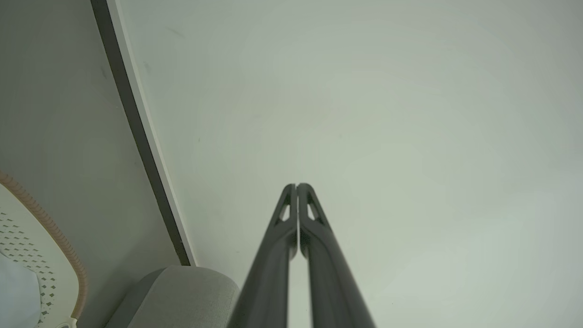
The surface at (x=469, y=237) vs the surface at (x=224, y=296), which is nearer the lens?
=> Pretty sure it's the surface at (x=224, y=296).
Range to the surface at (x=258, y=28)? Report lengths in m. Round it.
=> I'd estimate 0.54 meters.
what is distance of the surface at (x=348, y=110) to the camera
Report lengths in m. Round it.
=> Its depth is about 0.62 meters.
